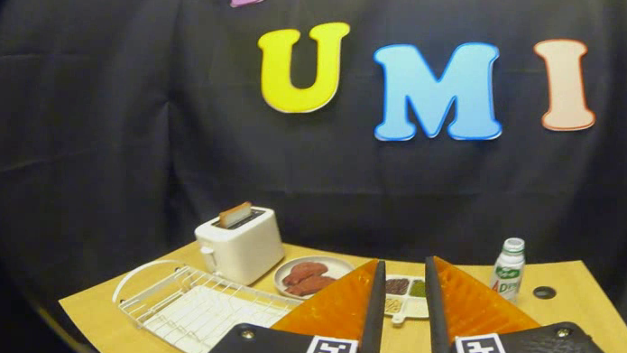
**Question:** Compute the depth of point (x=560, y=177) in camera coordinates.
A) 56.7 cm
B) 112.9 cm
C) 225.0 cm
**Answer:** A)

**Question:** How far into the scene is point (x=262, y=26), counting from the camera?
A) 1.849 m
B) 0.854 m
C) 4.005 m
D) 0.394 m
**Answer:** B)

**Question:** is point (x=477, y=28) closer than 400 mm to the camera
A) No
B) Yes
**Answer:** A)

